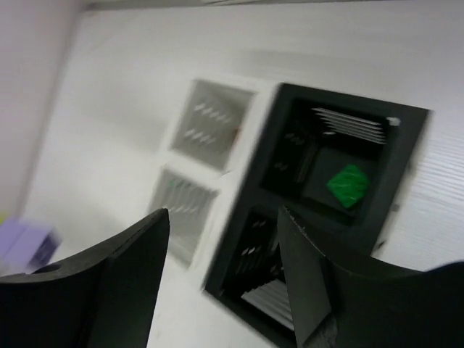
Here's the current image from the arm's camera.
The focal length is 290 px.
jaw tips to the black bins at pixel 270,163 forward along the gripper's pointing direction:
2.8 in.
